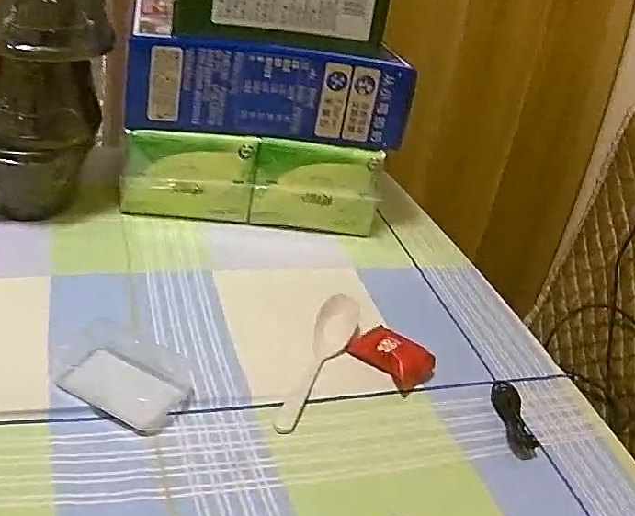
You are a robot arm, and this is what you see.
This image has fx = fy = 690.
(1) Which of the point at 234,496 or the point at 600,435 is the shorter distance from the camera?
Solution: the point at 234,496
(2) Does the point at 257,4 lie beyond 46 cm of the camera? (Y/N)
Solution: Y
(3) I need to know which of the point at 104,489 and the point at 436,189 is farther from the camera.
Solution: the point at 436,189
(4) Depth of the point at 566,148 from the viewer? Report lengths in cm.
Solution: 111.4 cm
